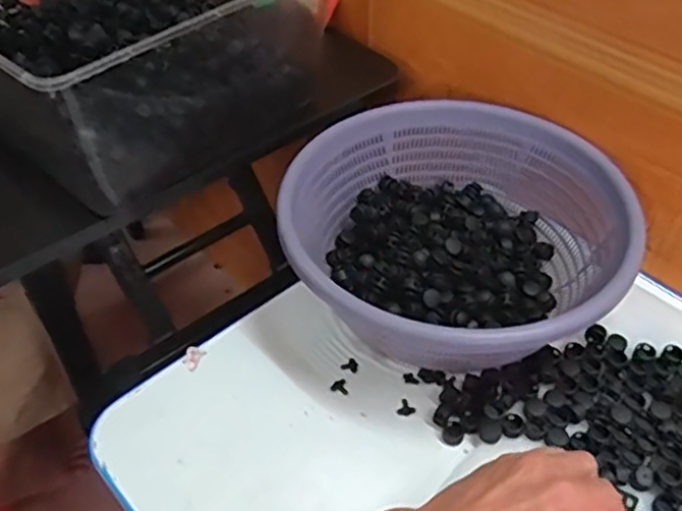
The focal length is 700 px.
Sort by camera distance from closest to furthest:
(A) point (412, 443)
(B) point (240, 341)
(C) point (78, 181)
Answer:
(A) point (412, 443) < (B) point (240, 341) < (C) point (78, 181)

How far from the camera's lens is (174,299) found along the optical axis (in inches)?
62.89

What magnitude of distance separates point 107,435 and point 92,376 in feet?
0.519

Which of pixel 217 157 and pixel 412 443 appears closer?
pixel 412 443

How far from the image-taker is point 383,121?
0.678 meters

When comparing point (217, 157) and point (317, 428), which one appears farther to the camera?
point (217, 157)

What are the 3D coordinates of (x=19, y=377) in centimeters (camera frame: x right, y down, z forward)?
(-50.1, 19.0, 109.1)

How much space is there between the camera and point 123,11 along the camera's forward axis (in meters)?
0.714

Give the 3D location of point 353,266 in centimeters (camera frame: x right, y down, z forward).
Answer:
(1.2, 1.0, 65.0)

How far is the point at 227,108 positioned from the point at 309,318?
20.6 cm

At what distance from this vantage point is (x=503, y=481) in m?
0.431

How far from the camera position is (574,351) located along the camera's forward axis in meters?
0.585

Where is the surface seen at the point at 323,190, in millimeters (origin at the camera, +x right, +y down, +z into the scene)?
(-17, -61, 654)

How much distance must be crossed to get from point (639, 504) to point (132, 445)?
37.8 cm

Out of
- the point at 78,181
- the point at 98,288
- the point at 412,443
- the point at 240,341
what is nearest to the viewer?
the point at 412,443

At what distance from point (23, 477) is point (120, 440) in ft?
2.424

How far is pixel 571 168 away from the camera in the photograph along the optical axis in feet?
2.139

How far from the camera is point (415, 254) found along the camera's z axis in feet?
2.060

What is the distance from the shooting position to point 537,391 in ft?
1.835

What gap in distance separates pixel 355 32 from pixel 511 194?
0.943 ft

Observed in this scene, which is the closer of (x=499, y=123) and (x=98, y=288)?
(x=499, y=123)

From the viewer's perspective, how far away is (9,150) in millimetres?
867

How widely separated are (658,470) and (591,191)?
0.807 ft
